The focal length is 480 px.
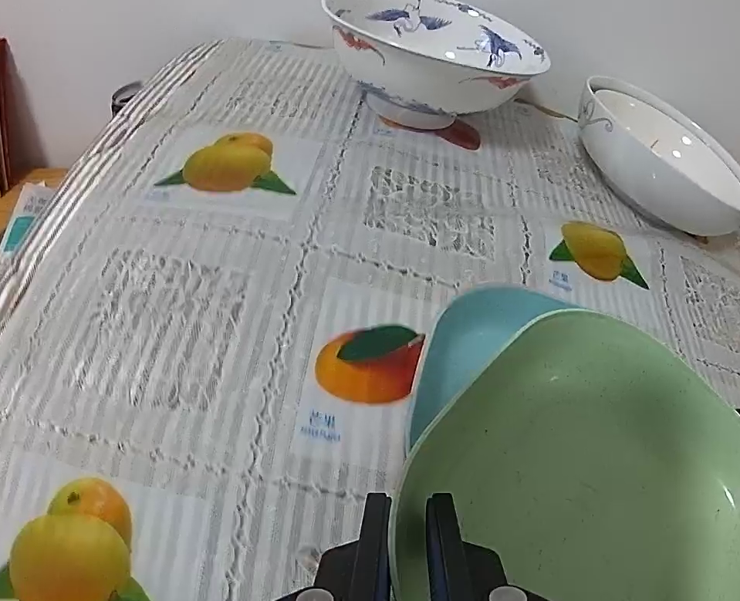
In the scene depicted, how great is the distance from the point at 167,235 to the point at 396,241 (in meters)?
0.13

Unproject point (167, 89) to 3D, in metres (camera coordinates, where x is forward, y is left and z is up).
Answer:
(0.346, 0.169, 0.183)

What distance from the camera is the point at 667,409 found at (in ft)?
0.49

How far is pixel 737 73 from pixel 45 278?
2.105 ft

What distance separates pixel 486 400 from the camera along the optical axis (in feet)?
0.46

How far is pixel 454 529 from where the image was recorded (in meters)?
0.09

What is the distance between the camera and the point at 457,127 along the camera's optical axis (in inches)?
15.00

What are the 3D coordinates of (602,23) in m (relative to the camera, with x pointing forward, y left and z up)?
(0.378, -0.220, 0.292)

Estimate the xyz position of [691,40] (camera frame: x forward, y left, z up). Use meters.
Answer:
(0.361, -0.320, 0.296)

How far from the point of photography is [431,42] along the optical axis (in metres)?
0.40

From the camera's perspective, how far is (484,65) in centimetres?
38.7

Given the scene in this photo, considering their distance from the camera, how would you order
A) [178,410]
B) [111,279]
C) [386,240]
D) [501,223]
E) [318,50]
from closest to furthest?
[178,410]
[111,279]
[386,240]
[501,223]
[318,50]

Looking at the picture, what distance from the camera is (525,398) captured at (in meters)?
0.15

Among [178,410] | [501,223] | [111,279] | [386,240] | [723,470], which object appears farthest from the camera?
[501,223]

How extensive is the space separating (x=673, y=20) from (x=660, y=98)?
9.7 centimetres

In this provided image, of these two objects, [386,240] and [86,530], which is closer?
[86,530]

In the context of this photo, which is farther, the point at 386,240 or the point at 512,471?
the point at 386,240

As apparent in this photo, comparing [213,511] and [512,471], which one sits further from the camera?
[213,511]

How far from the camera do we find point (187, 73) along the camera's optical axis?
0.36 metres

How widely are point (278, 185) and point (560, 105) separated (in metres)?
0.34

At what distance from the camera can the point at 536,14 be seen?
38.7 cm

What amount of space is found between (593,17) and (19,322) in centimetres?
52.2

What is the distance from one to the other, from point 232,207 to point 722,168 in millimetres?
459
